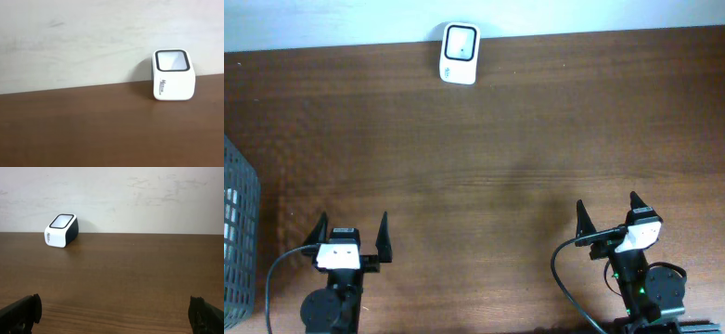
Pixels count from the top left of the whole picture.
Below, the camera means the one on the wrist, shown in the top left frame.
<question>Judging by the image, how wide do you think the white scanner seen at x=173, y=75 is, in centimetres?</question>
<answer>around 9.3 centimetres</answer>
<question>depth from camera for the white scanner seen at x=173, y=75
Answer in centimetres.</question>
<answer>around 49.4 centimetres</answer>
